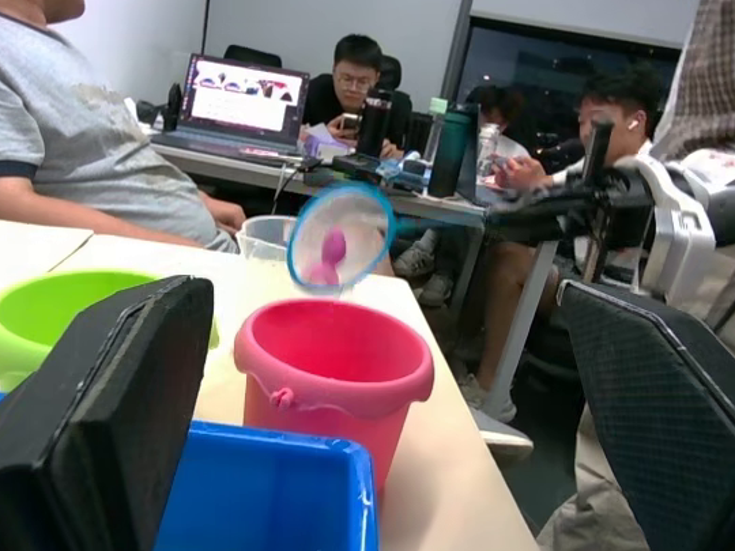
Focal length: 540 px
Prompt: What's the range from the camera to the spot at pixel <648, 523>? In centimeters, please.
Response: 7.3 centimeters.

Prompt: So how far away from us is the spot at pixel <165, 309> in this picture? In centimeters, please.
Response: 7.6 centimeters.

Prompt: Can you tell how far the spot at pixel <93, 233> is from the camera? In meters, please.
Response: 0.764 meters.

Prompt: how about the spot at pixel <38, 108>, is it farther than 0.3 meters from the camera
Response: Yes.

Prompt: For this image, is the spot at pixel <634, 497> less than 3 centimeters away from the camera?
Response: No.

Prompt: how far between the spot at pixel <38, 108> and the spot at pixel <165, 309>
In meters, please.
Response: 0.911 meters.

